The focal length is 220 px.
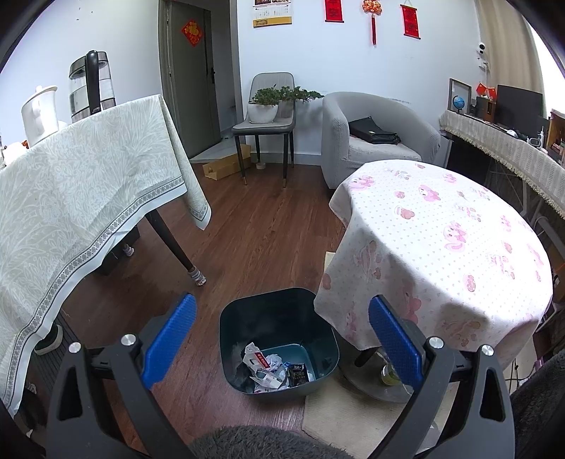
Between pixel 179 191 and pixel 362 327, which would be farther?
pixel 179 191

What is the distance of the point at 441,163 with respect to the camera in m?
1.318

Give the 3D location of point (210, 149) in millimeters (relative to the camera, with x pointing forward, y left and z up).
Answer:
(2493, 881, 1067)

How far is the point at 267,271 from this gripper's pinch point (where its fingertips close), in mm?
783

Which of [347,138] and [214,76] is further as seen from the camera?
[214,76]

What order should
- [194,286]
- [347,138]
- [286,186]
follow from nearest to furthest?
[194,286] < [347,138] < [286,186]

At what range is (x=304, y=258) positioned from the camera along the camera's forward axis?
37.60 inches

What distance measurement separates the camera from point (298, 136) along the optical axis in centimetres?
170.8

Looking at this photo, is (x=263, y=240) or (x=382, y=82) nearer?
(x=263, y=240)

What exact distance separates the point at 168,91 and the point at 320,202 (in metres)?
1.924

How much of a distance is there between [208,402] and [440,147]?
2093 mm

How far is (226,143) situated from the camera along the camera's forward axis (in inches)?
104.78

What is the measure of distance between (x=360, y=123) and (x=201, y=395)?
5.615 feet

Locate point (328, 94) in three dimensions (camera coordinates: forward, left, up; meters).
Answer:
(1.253, -0.332, 0.961)

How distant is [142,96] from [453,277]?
232.1 centimetres

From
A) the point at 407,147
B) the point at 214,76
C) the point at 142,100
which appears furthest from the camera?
the point at 214,76

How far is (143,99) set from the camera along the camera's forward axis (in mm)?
360

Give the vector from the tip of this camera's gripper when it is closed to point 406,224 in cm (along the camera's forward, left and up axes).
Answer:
(13.6, -17.5, 4.8)

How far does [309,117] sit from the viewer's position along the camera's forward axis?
5.195ft

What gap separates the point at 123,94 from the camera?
1175 mm

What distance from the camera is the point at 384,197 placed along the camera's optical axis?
324mm

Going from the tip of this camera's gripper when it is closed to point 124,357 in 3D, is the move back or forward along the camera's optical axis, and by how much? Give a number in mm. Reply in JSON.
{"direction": "back", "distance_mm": 77}

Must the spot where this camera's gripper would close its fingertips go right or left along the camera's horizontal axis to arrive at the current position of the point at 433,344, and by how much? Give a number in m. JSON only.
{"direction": "right", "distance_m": 0.061}

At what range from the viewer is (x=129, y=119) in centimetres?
34.4

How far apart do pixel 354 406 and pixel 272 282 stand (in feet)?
1.843

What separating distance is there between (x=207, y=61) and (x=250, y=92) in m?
1.350

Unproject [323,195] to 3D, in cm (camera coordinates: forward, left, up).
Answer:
(139.3, -28.0, 25.2)
